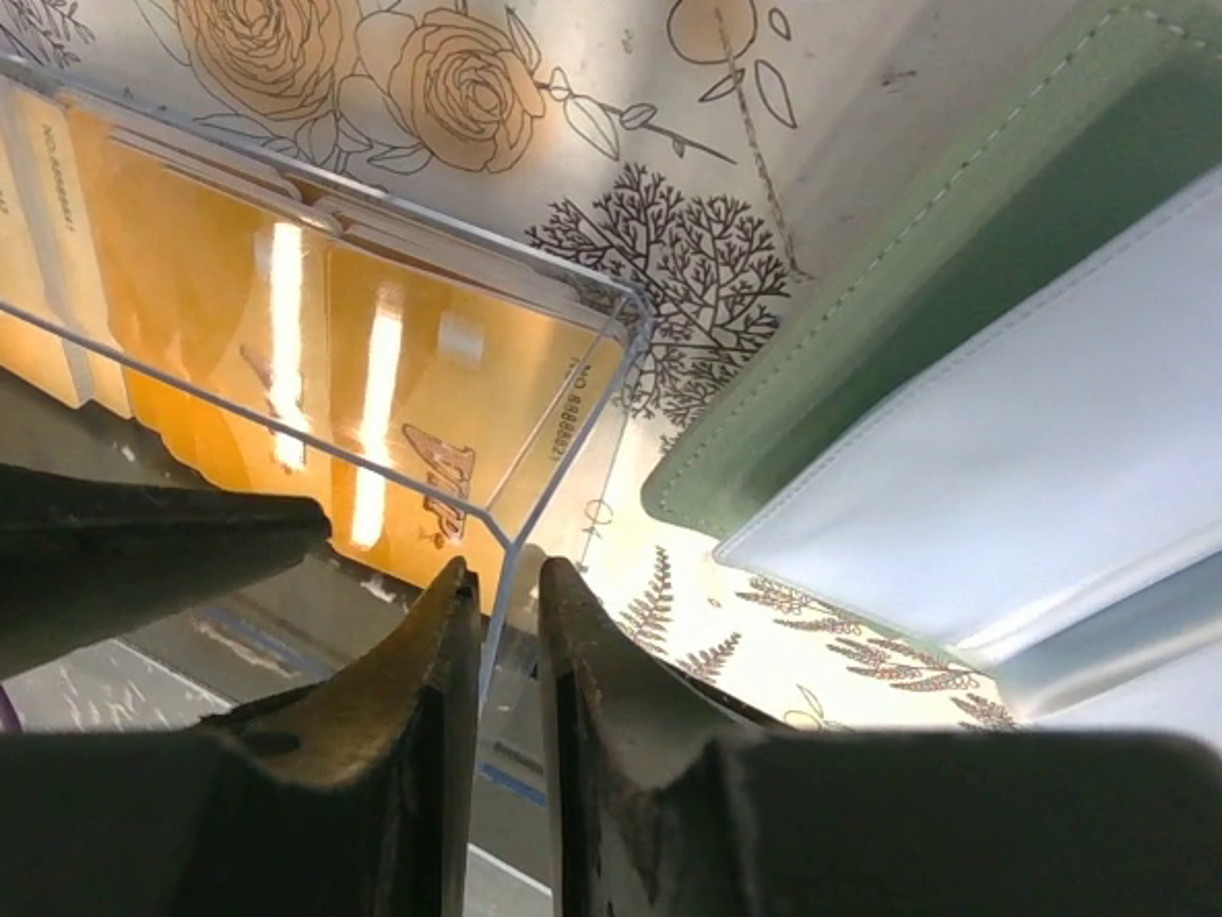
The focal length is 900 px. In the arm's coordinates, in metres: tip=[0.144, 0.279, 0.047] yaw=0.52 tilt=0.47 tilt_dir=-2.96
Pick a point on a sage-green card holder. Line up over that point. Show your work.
Sage-green card holder: at (1165, 91)
Going straight down, the gripper lands at: (588, 452)
Error right in the image ~ 0.065 m
Error up in the image ~ 0.079 m
Image right, in the arm's axes = (cos(yaw), sin(yaw)) = (cos(0.52), sin(0.52)) = (0.868, 0.497)
Image up, in the arm's axes = (-sin(yaw), cos(yaw)) = (-0.497, 0.868)
Move = error right * image right + error up * image up = 0.065 * (0.868, 0.497) + 0.079 * (-0.497, 0.868) = (0.017, 0.101) m
New position = tip + move = (0.144, 0.279) + (0.017, 0.101) = (0.161, 0.380) m
Distance to move = sqrt(0.017**2 + 0.101**2) = 0.102 m
Lined up before moving (within 0.02 m)? 0.102 >= 0.02, so no
